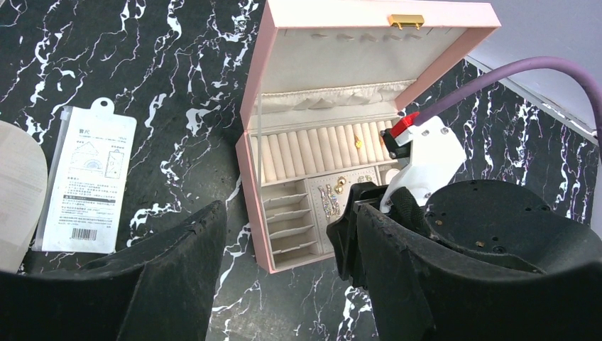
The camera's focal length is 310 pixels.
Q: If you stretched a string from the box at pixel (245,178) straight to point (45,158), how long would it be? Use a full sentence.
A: In the real scene, the box at pixel (245,178) and point (45,158) are separated by 23.8 centimetres, point to point.
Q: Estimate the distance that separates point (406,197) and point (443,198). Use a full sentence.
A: The real-world distance between point (406,197) and point (443,198) is approximately 6.0 centimetres.
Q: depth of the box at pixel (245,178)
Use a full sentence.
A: From the viewpoint of this photo, the box at pixel (245,178) is 40.2 centimetres away.
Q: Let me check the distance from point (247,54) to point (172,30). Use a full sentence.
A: The segment joining point (247,54) and point (172,30) has a length of 10.8 centimetres.
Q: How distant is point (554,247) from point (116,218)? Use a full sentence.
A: Point (554,247) lies at a distance from point (116,218) of about 41.4 centimetres.
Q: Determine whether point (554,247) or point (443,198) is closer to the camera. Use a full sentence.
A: Weighing point (554,247) against point (443,198) for camera distance, the nearer is point (554,247).
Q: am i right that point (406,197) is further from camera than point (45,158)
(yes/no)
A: no
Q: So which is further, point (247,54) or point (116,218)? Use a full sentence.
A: Between point (247,54) and point (116,218), the greater distance from the camera belongs to point (247,54).
